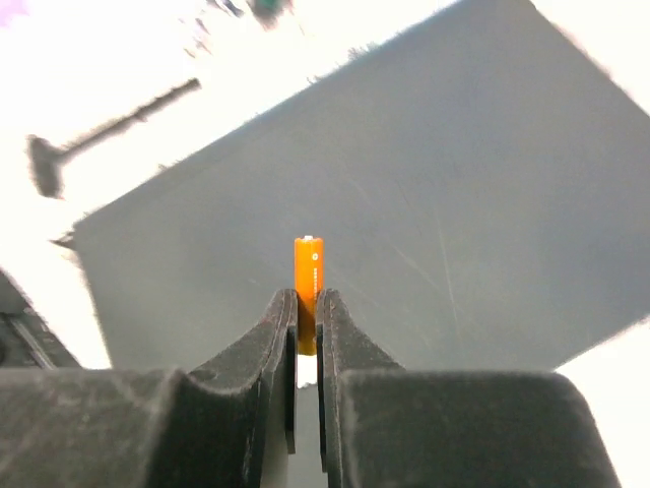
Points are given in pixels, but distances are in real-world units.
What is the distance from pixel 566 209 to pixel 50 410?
0.302 m

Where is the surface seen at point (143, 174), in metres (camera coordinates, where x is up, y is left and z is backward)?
(0.072, 0.185, -0.400)

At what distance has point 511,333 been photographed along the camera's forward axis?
254 mm

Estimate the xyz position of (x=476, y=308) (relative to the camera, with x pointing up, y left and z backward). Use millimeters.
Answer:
(-41, -99, -263)

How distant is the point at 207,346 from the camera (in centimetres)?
29.3

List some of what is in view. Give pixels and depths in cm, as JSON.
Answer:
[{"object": "slab", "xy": [428, 193], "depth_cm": 29.2}]

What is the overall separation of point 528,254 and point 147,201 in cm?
30.0

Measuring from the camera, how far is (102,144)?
0.421 meters

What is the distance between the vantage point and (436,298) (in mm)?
270

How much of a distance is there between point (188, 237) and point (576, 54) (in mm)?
332

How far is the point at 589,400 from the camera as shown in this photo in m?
0.272

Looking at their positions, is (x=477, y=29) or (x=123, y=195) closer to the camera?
(x=477, y=29)

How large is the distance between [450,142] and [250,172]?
159 millimetres

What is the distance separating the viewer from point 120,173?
40.6 centimetres

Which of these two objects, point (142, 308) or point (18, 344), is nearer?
point (142, 308)

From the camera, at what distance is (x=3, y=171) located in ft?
1.440

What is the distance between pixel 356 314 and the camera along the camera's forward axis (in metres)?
0.277

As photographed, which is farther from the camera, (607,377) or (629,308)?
(607,377)
